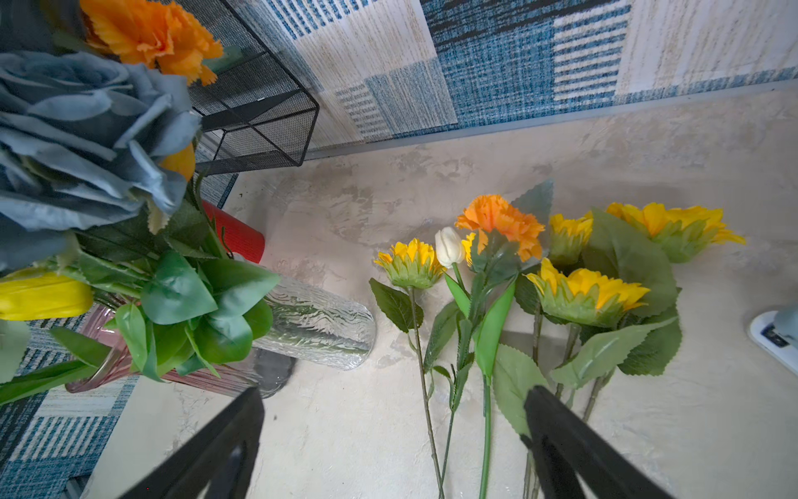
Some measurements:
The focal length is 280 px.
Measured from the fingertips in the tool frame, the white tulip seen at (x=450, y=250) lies 0.062 m right, 0.060 m down and 0.226 m forward.
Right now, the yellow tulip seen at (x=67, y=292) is 0.233 m from the gripper tips.
